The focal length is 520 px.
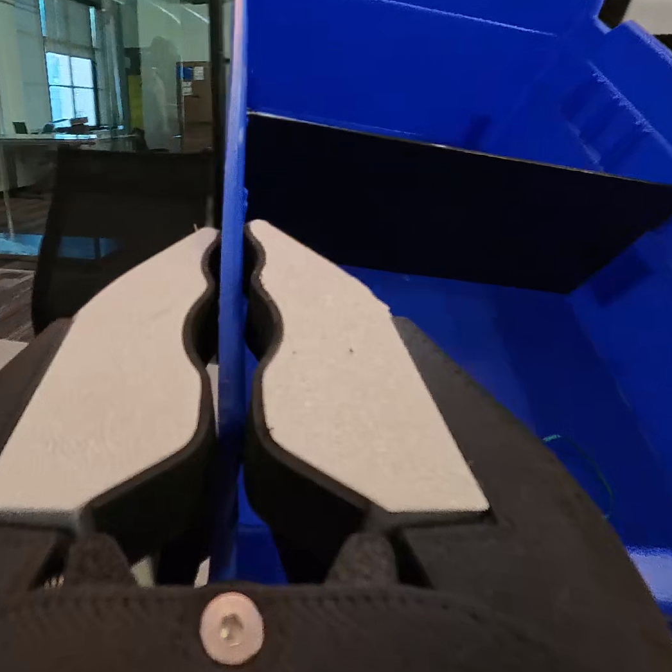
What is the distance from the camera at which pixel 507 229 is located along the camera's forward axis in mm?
250

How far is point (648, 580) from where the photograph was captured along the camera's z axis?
0.148 m

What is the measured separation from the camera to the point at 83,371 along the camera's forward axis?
7.7 cm

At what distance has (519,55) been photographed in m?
0.318

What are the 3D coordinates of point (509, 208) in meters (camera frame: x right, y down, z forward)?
(0.072, -0.058, 0.239)

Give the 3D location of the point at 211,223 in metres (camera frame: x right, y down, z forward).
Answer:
(-0.429, -0.388, 1.664)

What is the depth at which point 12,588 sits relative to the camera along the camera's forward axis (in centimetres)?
5.4

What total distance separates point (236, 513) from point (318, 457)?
0.045m

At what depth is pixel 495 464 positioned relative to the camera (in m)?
0.077

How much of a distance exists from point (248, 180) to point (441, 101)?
0.608 feet

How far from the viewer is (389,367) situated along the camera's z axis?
8.8 cm

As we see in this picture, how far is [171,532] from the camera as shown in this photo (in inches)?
2.95

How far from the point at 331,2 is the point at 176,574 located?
336mm

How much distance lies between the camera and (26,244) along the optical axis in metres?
3.606

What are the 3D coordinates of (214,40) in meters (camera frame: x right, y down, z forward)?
(-0.398, -0.966, 1.530)
